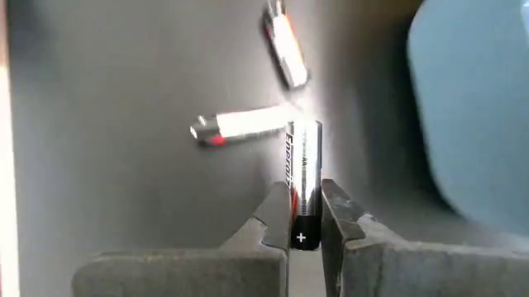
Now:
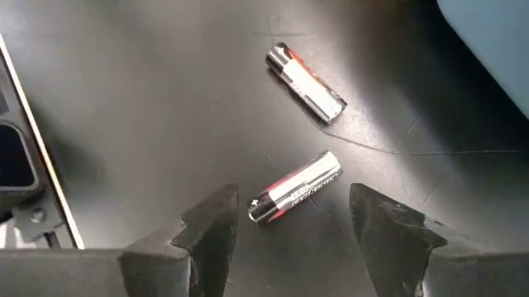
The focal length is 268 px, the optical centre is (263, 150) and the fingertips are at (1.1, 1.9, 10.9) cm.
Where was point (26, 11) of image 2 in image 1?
out of view
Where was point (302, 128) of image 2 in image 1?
[267, 82]
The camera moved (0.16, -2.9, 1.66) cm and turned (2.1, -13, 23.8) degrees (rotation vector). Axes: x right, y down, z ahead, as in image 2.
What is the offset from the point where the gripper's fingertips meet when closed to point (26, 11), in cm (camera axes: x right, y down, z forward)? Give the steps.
Match in image 1: out of view, so can't triangulate
Depth by eye ≈ 18.1 cm
Right of the camera ≈ -16.2 cm
Down from the camera ≈ -9.5 cm
From the fingertips = (right, down, depth) − fingertips = (-16.2, -9.5, 18.1) − (1.1, 1.9, 10.9) = (-17.3, -11.4, 7.2) cm
Is that point where the fingertips would close? no
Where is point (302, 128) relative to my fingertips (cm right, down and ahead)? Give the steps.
Match in image 1: (267, 82)
Lens distortion: small
Without the rotation = (267, 82) rotated by (-2.1, 13, -23.8) degrees = (301, 83)
Parallax in y = 83 − 128 = -45 px
Pixels from centre = 83 − 150 = -67 px
Depth = (focal length × move down − pixels from centre × move ahead) / parallax = (268 × (-2.9) − (-67) × 1.66) / (-45) = (-777.2 − (-111.22)) / (-45) = -665.98 / (-45) = 14.8 cm
Right of the camera = (x − centre x) × depth / focal length = (302 − 263) × 14.8 / 268 = 2.2 cm
Down from the camera = (y − centre y) × depth / focal length = (128 − 150) × 14.8 / 268 = -1.2 cm
From the fingertips = (right, down, depth) − fingertips = (2.2, -1.2, 14.8) − (1.1, 1.9, 10.9) = (1.1, -3.1, 3.9) cm
Is that point where the fingertips would close? no
